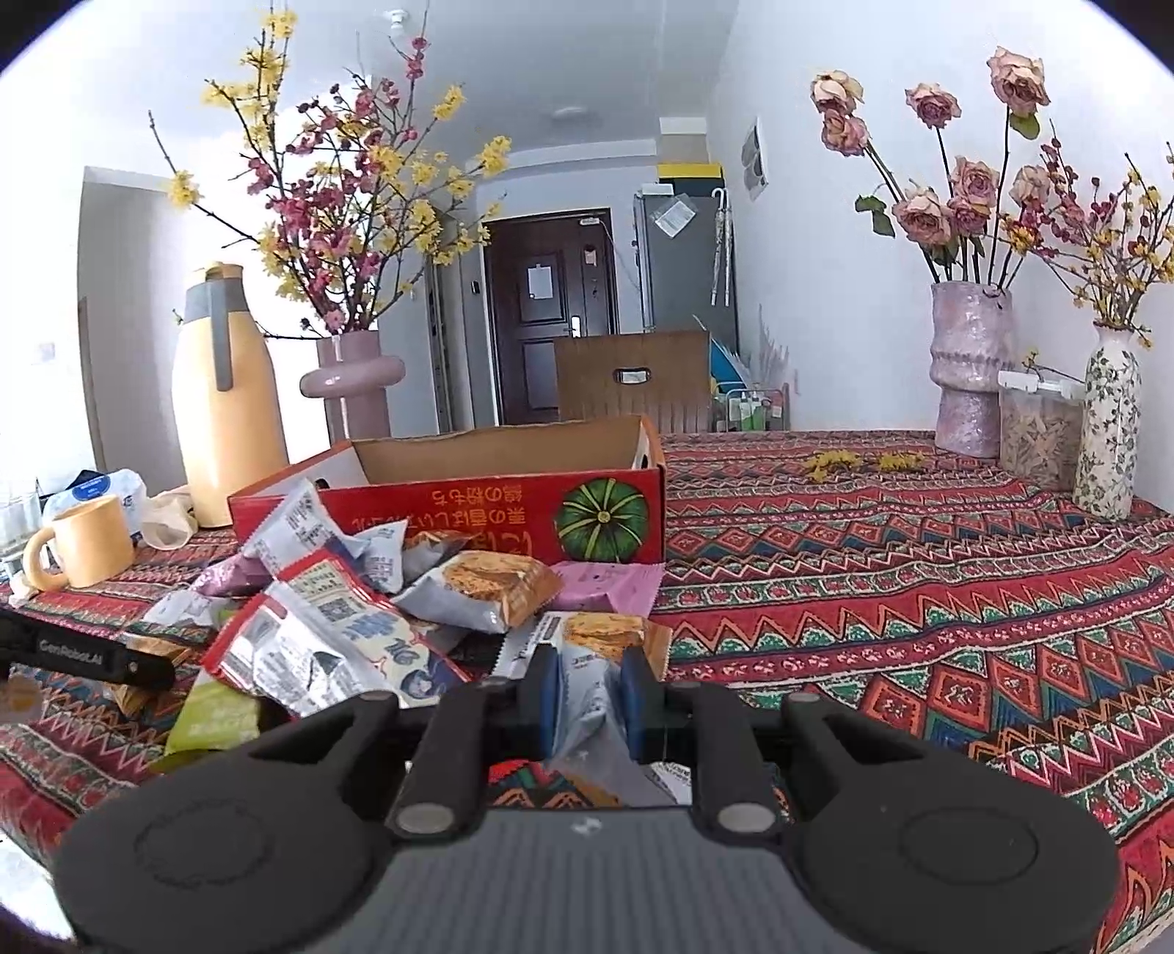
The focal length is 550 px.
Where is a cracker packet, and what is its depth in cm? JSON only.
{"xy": [483, 591], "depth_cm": 23.9}
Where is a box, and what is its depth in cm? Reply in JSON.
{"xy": [572, 488], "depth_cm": 32.9}
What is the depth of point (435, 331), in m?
3.552
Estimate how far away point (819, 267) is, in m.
1.497
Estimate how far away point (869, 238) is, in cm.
110.3
